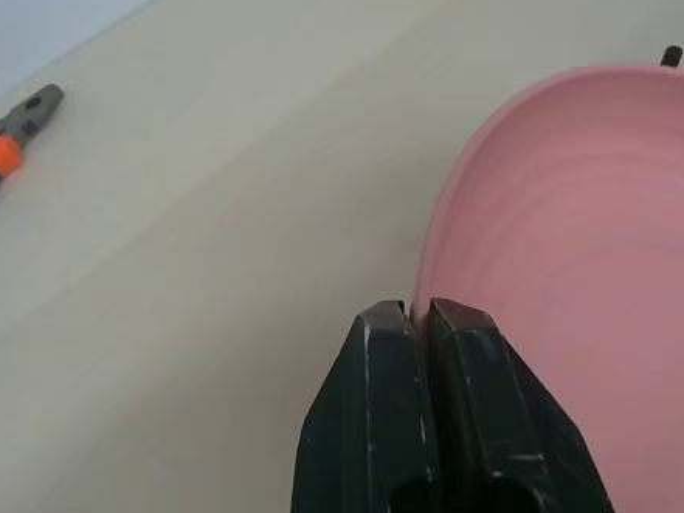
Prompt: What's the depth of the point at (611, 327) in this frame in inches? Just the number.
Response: 5.7

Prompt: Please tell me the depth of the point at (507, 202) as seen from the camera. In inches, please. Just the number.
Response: 5.6

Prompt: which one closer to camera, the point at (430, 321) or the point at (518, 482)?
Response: point at (518, 482)

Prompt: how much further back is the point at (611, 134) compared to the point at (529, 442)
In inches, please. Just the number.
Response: 3.8

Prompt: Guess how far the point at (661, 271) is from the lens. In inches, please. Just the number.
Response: 6.3

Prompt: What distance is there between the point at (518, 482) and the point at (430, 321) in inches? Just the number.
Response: 1.3

